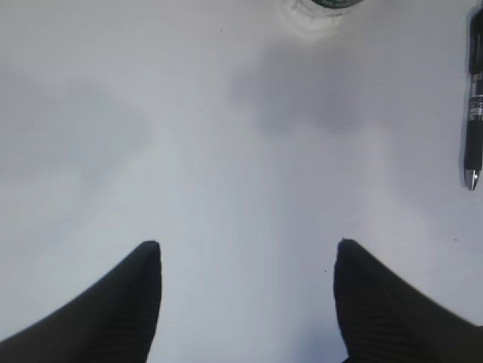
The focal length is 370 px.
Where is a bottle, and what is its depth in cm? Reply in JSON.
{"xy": [312, 17], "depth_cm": 27.6}
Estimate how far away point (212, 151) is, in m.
0.278
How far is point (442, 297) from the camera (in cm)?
29.8
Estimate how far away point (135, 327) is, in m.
0.095
